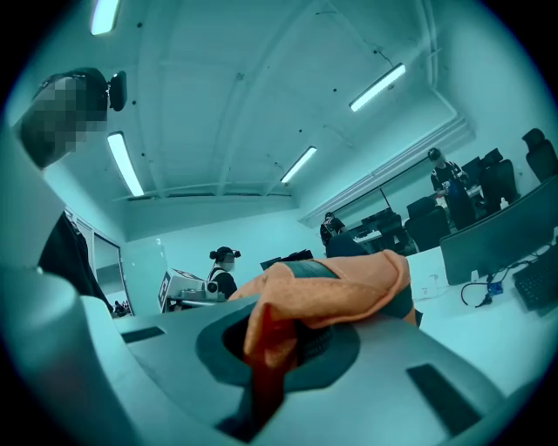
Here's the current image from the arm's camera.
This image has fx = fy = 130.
Input: Can you estimate how far point 181,219 is from point 195,158 (meters)? Round it. Digits only.
Output: 1.4
Input: In this picture, how far from the camera is point 181,219 (meters)? Round it. Digits only.
Output: 2.6
Input: the depth at point 195,158 (meters)? Round it. Digits only.
Output: 2.2
Input: Guess how far point 357,134 is from the lens. Answer in meters. Round it. Digits only.
Output: 2.6
Input: camera to point 279,162 distance pls
Answer in meters. Round it. Digits only.
Output: 3.1
Input: Distance from point 357,134 to point 279,162 (meters)? Round it. Digits only.
Output: 2.1
Input: Camera distance of point 181,253 (meters)? Round it. Digits only.
Output: 2.4
Input: Tell me the distance between the camera and point 247,268. Answer in meters. Round it. Digits only.
Output: 2.8
